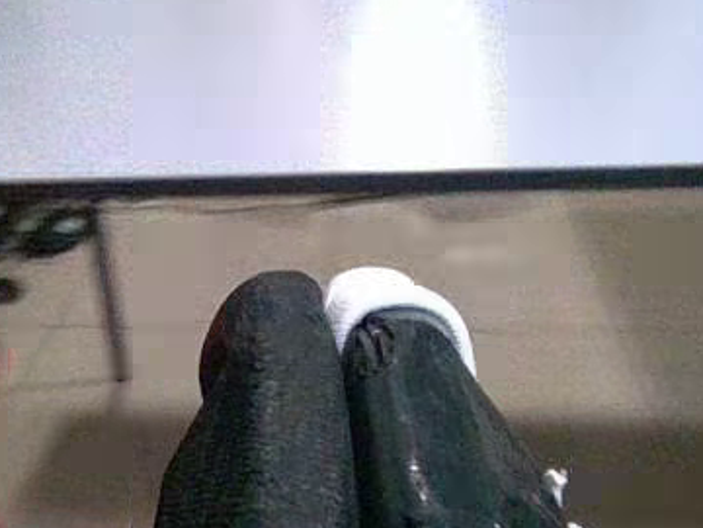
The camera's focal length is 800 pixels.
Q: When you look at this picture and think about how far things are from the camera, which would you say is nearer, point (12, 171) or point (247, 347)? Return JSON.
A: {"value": "point (247, 347)"}
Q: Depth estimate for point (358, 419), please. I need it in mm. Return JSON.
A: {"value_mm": 71}
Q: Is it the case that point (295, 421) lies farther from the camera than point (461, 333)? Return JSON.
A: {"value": false}
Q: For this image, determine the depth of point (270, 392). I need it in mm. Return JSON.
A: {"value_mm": 68}
